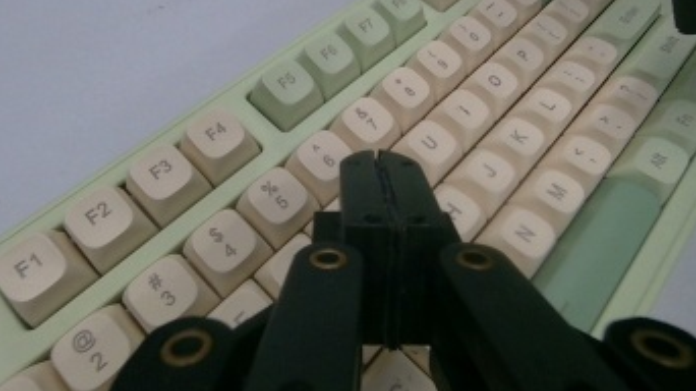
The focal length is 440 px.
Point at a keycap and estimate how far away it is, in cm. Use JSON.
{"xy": [39, 271], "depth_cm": 10.2}
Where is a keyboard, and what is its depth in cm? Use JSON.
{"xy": [507, 66], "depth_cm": 15.5}
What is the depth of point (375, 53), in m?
0.150
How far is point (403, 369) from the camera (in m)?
0.101
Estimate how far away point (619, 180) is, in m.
0.135
